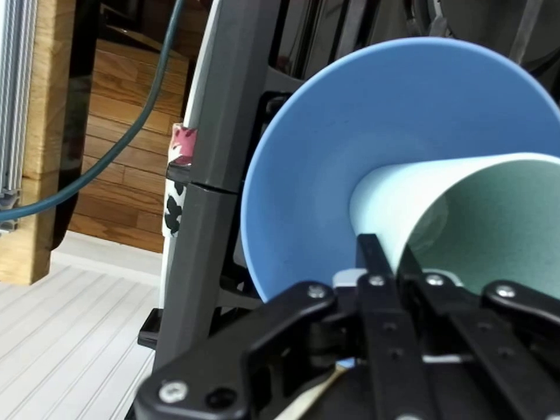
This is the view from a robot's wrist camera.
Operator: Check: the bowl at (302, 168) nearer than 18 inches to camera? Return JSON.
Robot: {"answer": true}
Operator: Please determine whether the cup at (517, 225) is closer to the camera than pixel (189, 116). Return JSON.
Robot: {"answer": true}
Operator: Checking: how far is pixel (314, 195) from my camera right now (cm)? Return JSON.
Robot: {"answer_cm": 26.3}
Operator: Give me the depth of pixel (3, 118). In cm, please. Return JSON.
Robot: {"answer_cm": 33.7}
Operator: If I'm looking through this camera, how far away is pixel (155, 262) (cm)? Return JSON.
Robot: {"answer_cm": 121.8}
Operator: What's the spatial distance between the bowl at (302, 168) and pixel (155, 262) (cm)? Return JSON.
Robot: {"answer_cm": 105.0}
